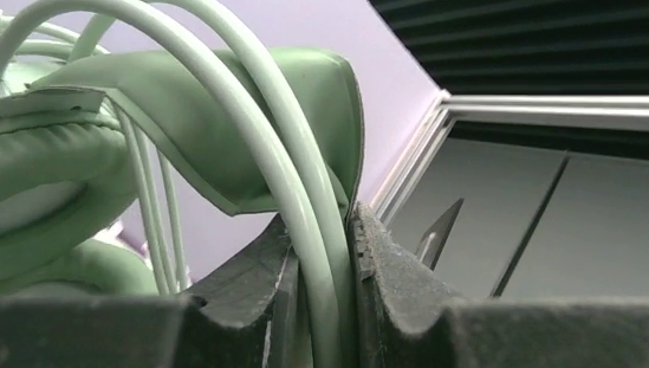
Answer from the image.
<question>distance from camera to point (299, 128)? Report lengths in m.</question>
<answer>0.11 m</answer>
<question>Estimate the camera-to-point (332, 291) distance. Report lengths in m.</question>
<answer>0.10 m</answer>
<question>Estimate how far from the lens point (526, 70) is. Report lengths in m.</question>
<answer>2.77 m</answer>
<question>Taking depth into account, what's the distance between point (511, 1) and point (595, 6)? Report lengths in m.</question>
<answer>0.39 m</answer>
